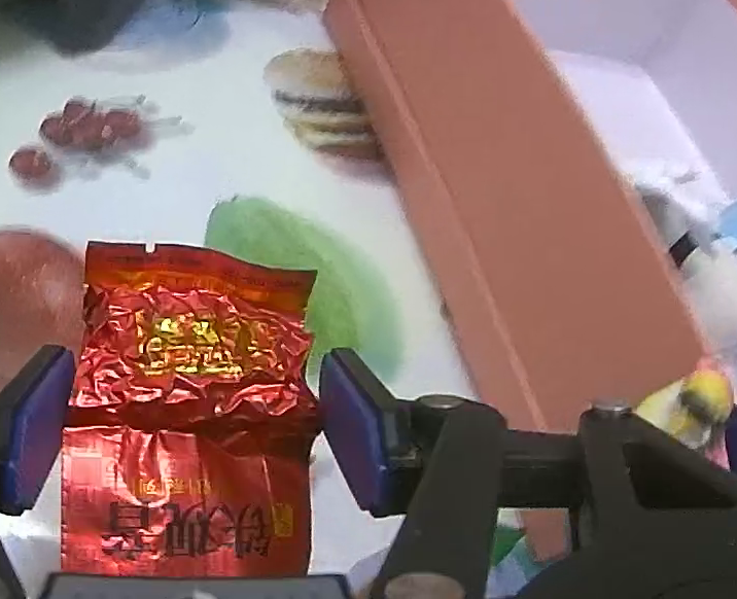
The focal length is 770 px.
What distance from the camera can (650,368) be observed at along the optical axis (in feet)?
0.88

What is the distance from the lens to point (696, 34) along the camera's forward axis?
55.7 centimetres

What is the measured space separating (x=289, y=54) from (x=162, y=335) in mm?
310

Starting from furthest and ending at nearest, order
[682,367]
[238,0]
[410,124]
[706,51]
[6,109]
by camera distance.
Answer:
[706,51], [238,0], [410,124], [6,109], [682,367]

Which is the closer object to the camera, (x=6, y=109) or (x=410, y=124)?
(x=6, y=109)

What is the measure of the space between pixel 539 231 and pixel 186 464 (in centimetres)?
20.9

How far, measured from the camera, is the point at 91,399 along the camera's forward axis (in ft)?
0.47

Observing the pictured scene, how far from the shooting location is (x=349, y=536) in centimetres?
28.9

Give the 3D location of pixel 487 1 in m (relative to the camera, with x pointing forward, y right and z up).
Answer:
(0.333, 0.058, 0.133)

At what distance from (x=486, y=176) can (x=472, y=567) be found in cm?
28.9

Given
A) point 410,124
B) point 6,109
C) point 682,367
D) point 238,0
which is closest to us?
point 682,367

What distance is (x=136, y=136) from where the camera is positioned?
347 mm

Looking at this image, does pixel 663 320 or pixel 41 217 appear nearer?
pixel 663 320

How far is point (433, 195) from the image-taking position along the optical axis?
0.38 m

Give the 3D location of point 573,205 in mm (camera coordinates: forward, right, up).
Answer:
(300, 83, 35)

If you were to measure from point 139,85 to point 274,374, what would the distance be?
0.26 metres

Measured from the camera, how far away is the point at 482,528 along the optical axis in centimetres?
7.9

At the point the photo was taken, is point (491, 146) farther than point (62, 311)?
Yes

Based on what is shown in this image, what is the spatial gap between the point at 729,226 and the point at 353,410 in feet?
1.35

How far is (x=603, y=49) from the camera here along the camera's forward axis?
22.78 inches

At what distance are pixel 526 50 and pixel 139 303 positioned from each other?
22.3cm

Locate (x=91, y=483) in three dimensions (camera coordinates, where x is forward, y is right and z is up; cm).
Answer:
(14.0, -5.2, -3.7)

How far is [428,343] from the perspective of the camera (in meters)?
0.36
